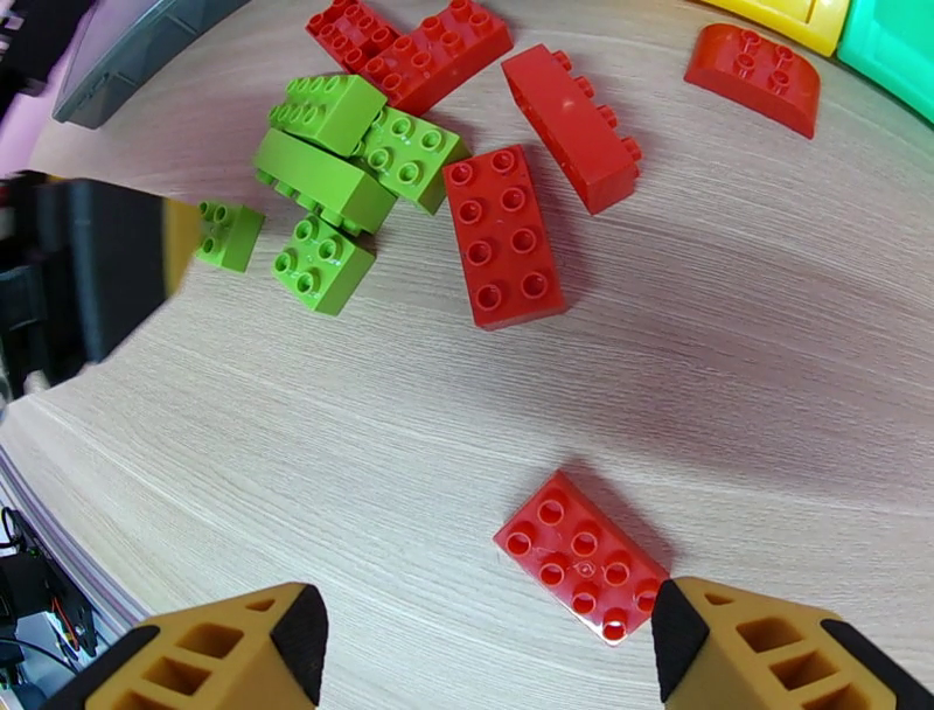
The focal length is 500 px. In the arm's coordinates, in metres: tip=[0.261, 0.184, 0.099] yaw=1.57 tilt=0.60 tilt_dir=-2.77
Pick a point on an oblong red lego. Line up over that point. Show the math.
Oblong red lego: pixel (580, 556)
Going straight down, the gripper lands at: (540, 527)
Offset right in the image: about 0.014 m
Offset up in the image: about -0.010 m
Image right, in the arm's axes = (cos(yaw), sin(yaw)) = (cos(1.57), sin(1.57)) = (0.001, 1.000)
Image up, in the arm's axes = (-sin(yaw), cos(yaw)) = (-1.000, 0.001)
Move = offset right * image right + offset up * image up = 0.014 * (0.001, 1.000) + (-0.010) * (-1.000, 0.001) = (0.010, 0.014) m
Goal = tip + move = (0.261, 0.184) + (0.010, 0.014) = (0.271, 0.198) m
Length of the move = sqrt(0.010^2 + 0.014^2) = 0.017 m
Lined up before the move (within 0.02 m)? 0.017 < 0.02, so yes
